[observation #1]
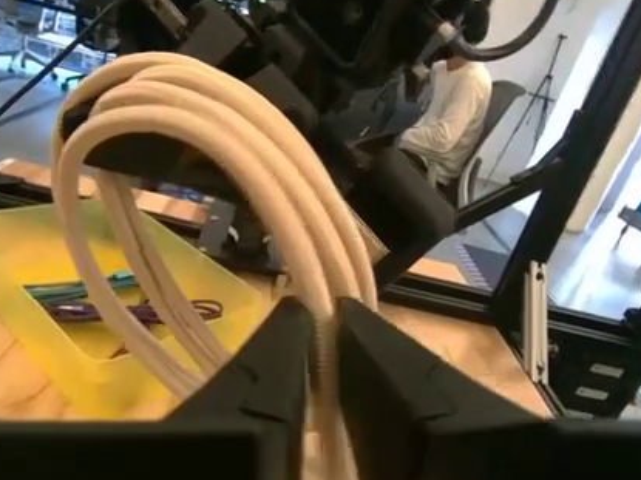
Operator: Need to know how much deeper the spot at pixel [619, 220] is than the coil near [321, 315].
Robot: about 173.5 in
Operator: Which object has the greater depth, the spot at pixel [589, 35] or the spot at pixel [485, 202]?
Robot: the spot at pixel [589, 35]
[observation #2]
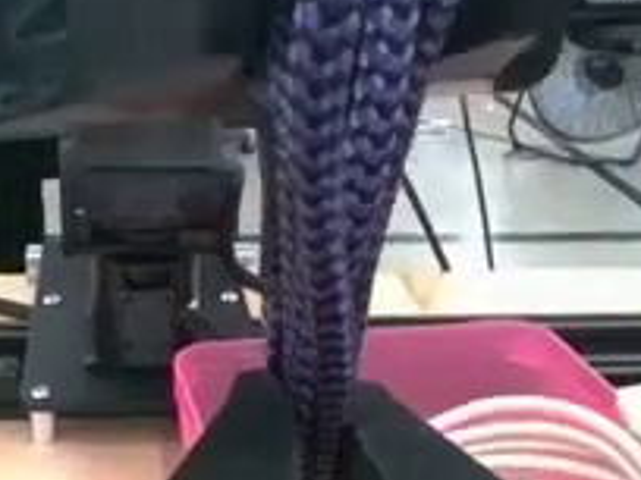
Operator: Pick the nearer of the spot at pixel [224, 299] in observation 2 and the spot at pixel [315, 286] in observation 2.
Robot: the spot at pixel [315, 286] in observation 2
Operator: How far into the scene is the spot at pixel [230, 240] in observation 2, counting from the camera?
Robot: about 20.3 in
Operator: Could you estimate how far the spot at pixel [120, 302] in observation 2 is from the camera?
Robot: about 20.1 in
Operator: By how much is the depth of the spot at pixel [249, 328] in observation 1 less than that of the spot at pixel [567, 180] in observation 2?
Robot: 127.0 in
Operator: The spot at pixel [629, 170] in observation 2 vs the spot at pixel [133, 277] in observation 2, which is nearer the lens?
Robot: the spot at pixel [133, 277] in observation 2
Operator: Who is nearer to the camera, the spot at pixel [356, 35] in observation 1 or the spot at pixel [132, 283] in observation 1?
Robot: the spot at pixel [356, 35] in observation 1
